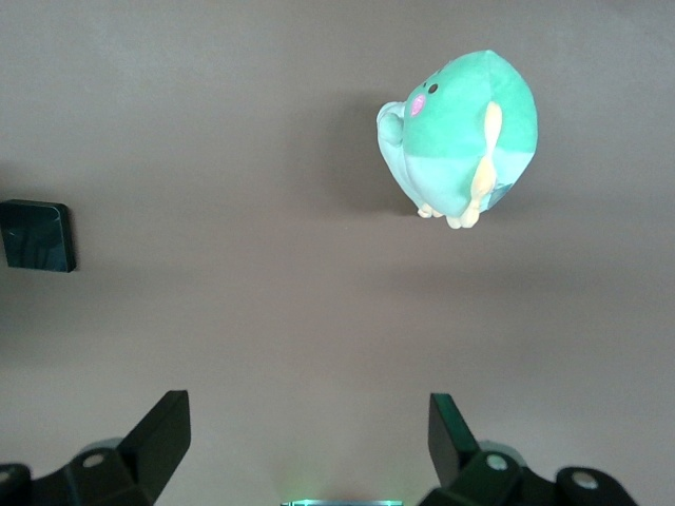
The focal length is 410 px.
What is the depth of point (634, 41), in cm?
43.3
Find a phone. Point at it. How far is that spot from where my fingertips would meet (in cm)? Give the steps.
Where the fingertips would meet: at (313, 403), depth ≈ 16.4 cm
Phone: at (37, 236), depth ≈ 47.9 cm
Ahead = object depth - fingertip depth = 47.9 - 16.4 = 31.5 cm
Right of the fingertips ≈ -34.8 cm
Down from the fingertips ≈ -8.1 cm
Straight-line distance = sqrt(ahead^2 + right^2 + down^2) = sqrt(31.5^2 + (-34.8)^2 + (-8.1)^2) = 47.6 cm
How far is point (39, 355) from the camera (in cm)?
55.1
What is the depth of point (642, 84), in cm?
44.7
